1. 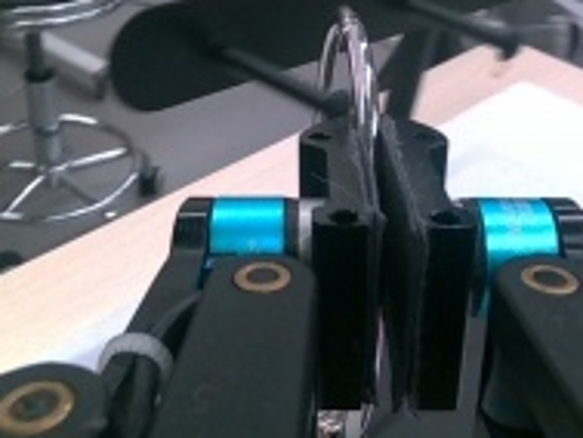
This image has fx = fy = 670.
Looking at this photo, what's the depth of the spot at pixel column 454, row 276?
roughly 82 millimetres

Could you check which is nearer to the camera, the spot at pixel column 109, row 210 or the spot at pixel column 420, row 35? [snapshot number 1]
the spot at pixel column 420, row 35

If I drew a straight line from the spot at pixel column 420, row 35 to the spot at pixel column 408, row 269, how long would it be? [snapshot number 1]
roughly 155 millimetres

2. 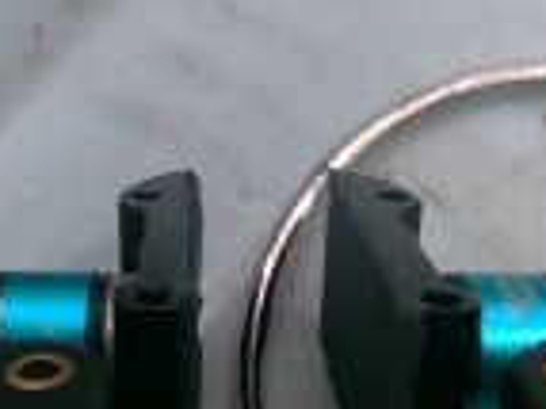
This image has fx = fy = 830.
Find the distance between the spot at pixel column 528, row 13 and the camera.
roughly 131 millimetres

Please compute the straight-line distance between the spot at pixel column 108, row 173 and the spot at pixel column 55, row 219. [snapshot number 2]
roughly 10 millimetres

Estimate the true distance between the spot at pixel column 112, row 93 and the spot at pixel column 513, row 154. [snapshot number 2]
roughly 59 millimetres

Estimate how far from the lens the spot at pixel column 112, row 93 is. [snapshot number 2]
roughly 124 millimetres

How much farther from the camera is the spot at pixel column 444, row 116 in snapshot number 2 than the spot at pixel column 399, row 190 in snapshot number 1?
32 millimetres

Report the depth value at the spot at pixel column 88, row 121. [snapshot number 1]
roughly 1358 millimetres

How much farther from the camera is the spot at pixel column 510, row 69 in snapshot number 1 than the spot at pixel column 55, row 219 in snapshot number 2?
477 millimetres

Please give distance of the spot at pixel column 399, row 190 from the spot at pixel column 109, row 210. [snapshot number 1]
roughly 1244 millimetres

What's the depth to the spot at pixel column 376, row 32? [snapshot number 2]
roughly 128 millimetres

